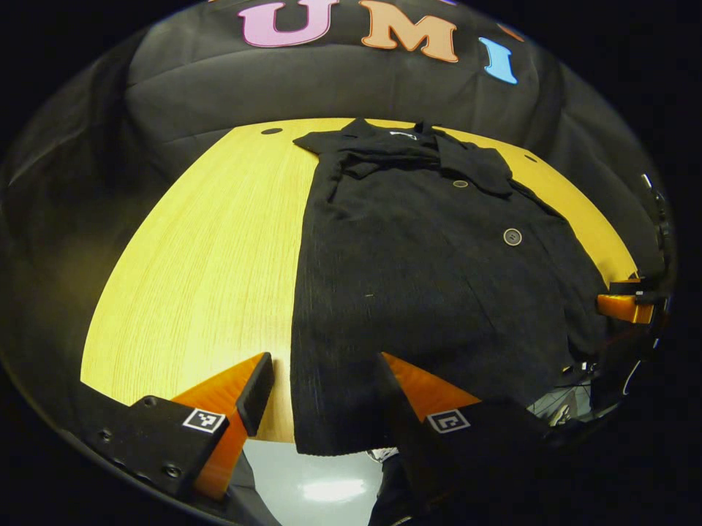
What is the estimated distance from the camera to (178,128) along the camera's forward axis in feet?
1.51

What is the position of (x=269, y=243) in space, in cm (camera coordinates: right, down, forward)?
(-7.5, -2.1, 20.3)

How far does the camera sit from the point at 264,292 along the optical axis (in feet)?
0.55

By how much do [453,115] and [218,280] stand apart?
0.85m

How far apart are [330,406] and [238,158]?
42.8 cm

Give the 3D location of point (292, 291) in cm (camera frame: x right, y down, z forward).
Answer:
(-4.4, 2.5, 17.1)

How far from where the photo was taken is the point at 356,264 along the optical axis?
183mm

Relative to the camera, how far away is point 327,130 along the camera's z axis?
458 mm

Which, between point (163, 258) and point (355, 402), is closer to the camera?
point (355, 402)

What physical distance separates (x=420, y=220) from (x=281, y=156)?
0.27 metres

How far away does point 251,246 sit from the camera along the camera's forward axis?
0.20m

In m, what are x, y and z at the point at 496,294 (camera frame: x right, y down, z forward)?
(0.125, 0.030, 0.167)

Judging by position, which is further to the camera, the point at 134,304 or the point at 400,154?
the point at 400,154

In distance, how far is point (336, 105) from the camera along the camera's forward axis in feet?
1.79

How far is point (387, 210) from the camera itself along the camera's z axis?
234mm

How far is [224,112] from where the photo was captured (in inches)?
18.86

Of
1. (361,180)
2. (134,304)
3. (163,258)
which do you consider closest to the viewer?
(134,304)

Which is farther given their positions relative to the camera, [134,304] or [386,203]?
[386,203]

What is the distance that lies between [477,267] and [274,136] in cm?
48.7

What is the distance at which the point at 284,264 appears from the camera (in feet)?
0.61

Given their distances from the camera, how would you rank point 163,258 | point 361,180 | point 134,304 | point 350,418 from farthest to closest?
1. point 361,180
2. point 163,258
3. point 134,304
4. point 350,418

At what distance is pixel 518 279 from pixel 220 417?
24.4 centimetres

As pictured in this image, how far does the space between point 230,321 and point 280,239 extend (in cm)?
9.8
